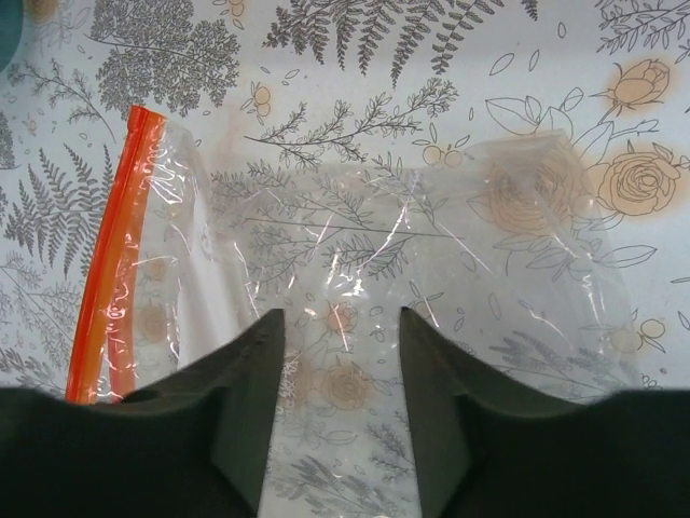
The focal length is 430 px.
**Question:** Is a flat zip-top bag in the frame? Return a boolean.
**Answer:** True

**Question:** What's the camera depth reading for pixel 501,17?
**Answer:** 18.7 centimetres

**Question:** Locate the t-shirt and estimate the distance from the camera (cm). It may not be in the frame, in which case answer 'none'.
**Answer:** none

